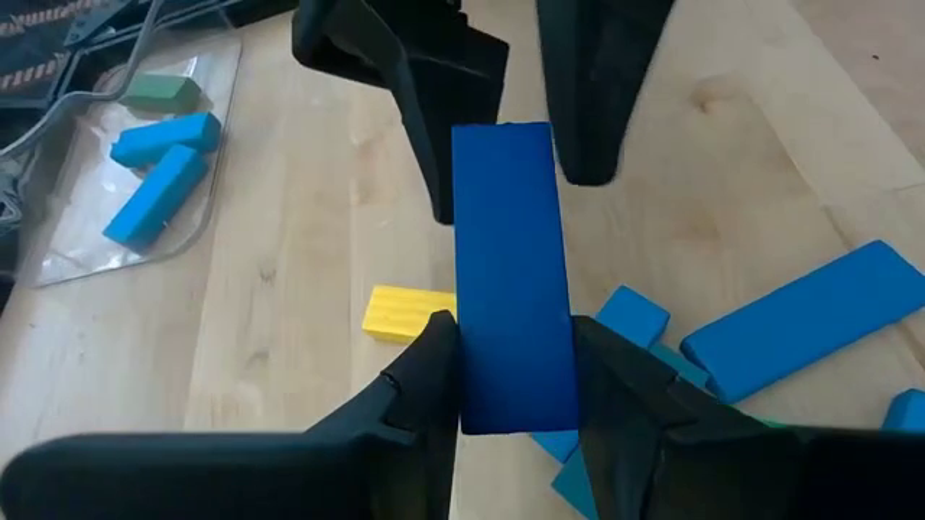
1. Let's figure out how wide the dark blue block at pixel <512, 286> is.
Best guess: 2.3 centimeters.
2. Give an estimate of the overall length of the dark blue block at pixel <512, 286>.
7.0 centimeters, roughly.
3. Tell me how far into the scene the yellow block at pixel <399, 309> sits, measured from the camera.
Close to 22.6 centimeters.
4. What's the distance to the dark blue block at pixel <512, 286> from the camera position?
Estimated at 10.0 centimeters.
